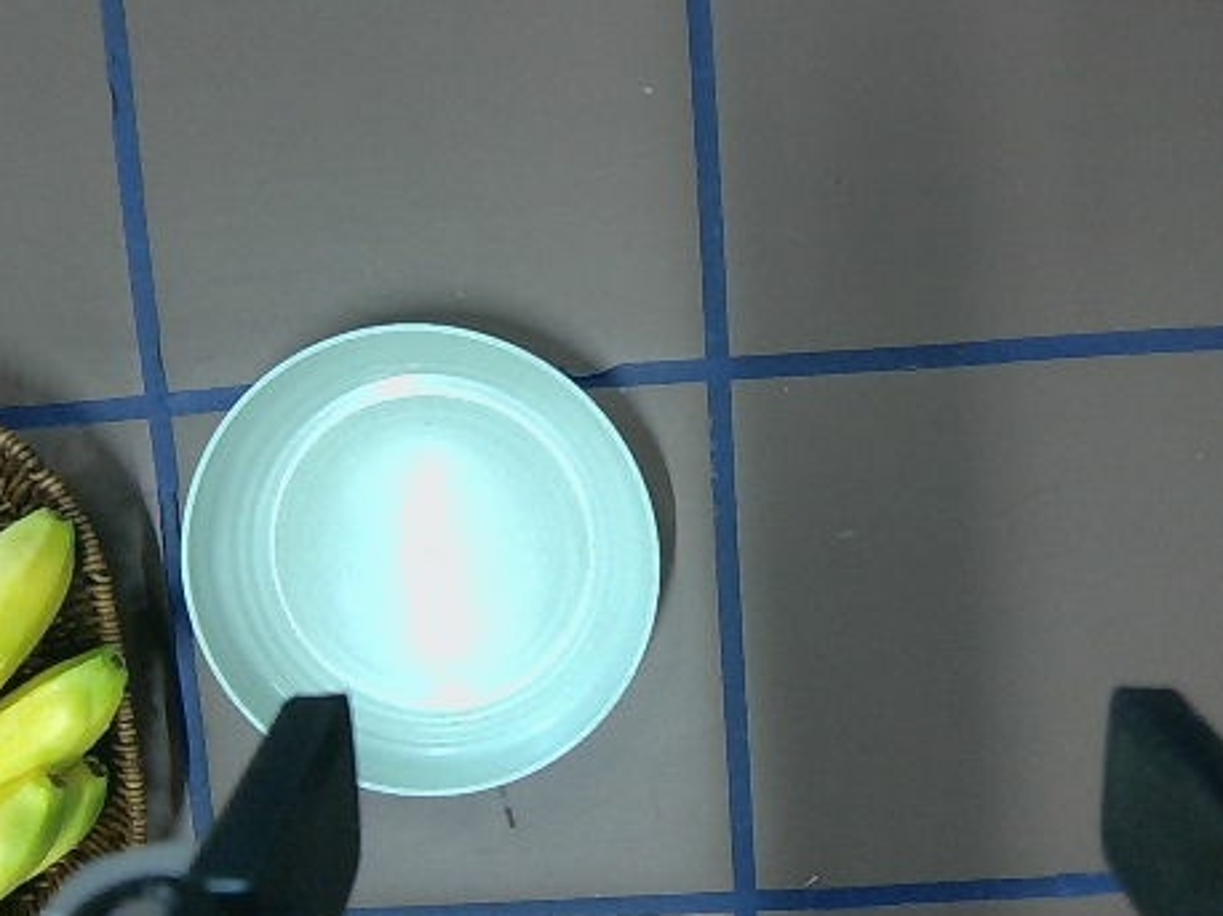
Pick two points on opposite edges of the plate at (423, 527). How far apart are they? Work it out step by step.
Real size ~ 19.7 cm
Edge pixels: (212, 438), (631, 673)
Size in pixels = sqrt((631 - 212)**2 + (673 - 438)**2) = 480 px
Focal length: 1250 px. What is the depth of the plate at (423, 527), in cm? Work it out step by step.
Distance = focal length * real size / size in pixels = 1250 * 19.7 / 480 = 51.3 cm
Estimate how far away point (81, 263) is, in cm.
52.3
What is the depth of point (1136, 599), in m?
0.53
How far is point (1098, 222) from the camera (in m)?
0.51
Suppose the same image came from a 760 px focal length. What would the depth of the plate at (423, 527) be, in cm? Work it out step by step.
Distance = focal length * real size / size in pixels = 760 * 19.7 / 480 = 31.2 cm
